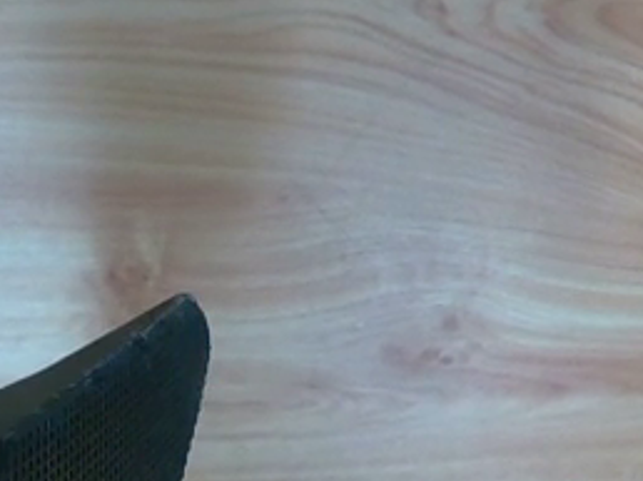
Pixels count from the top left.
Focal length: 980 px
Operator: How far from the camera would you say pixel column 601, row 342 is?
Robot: I'd estimate 30.1 centimeters.
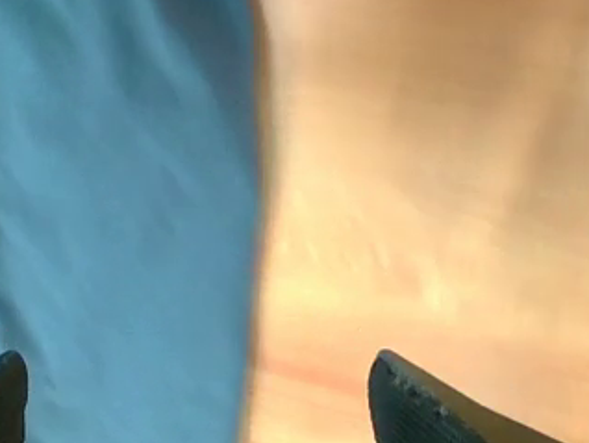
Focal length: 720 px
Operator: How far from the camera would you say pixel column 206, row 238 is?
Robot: I'd estimate 21.3 centimeters.
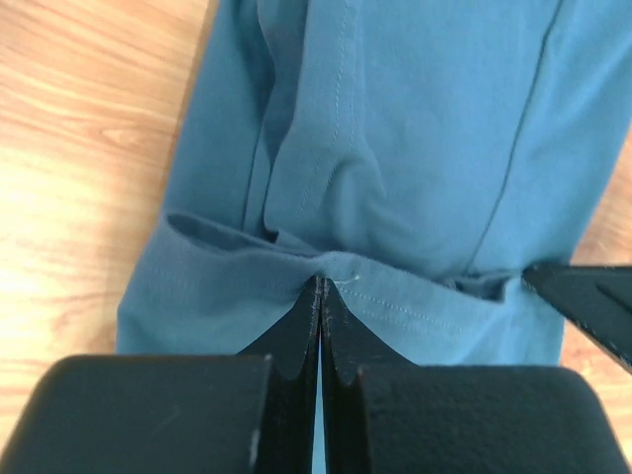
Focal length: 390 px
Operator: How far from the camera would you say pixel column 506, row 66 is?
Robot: I'd estimate 18.8 centimeters.
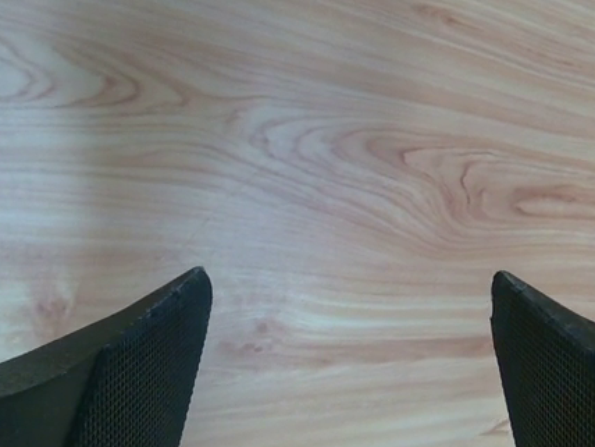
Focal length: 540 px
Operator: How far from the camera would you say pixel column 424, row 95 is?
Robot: I'd estimate 25.8 centimeters.
